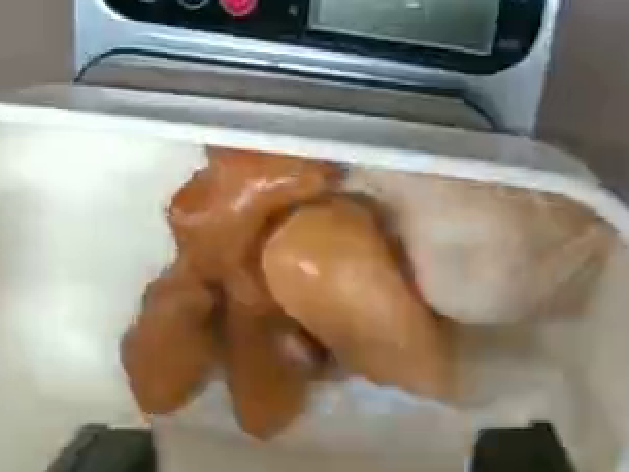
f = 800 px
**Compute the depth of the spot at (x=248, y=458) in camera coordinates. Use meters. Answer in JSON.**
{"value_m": 0.253}

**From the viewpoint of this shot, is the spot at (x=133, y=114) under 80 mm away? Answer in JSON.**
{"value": false}

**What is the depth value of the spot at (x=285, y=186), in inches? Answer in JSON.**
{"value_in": 8.8}

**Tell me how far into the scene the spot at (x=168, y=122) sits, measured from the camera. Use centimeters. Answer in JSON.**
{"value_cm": 18.3}

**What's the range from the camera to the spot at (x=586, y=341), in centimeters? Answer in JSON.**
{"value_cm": 21.1}

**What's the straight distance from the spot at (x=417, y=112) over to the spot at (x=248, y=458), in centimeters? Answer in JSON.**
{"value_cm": 11.9}

